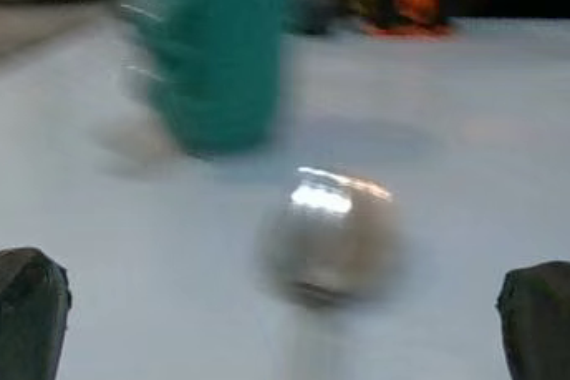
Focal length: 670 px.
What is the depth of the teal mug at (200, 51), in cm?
32.0
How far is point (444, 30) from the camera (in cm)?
61.5
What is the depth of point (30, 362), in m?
0.085
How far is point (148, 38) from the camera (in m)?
0.317
